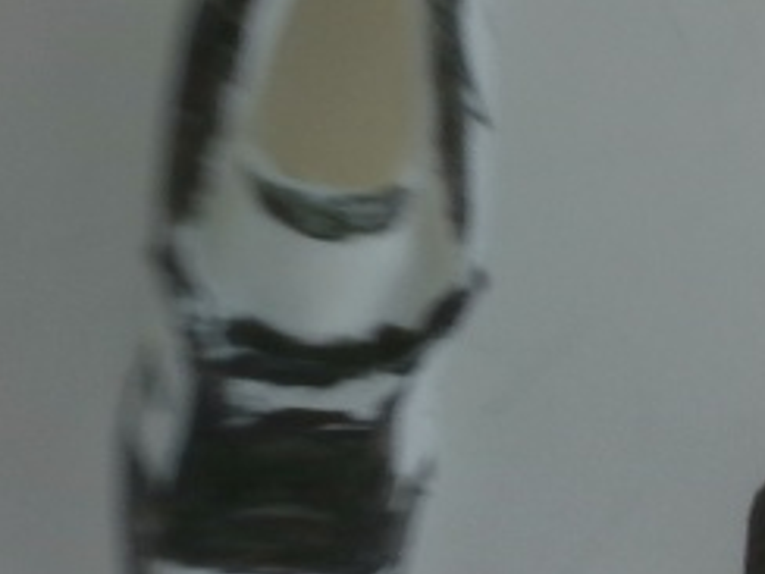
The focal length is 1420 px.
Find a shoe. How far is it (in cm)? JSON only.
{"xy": [315, 236], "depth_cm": 21.4}
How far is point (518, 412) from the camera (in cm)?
26.1
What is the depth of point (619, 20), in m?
0.245
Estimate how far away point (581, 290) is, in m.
0.256
